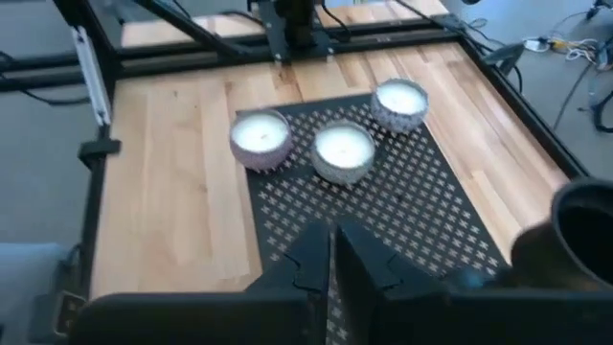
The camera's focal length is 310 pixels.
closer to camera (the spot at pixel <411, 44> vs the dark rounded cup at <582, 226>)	dark rounded cup at <582, 226>
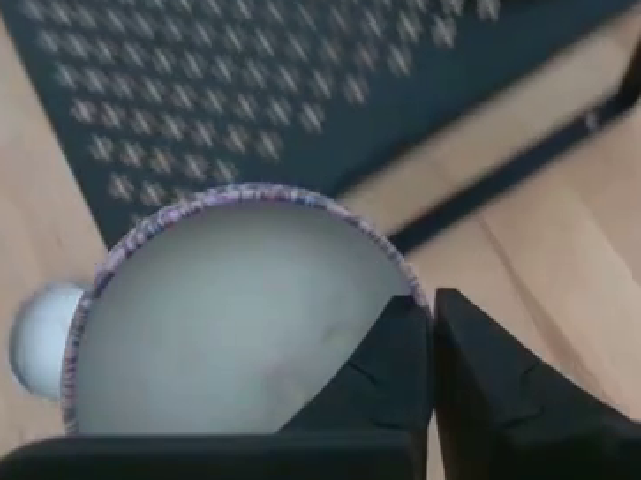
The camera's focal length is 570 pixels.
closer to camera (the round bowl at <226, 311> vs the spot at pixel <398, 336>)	spot at pixel <398, 336>
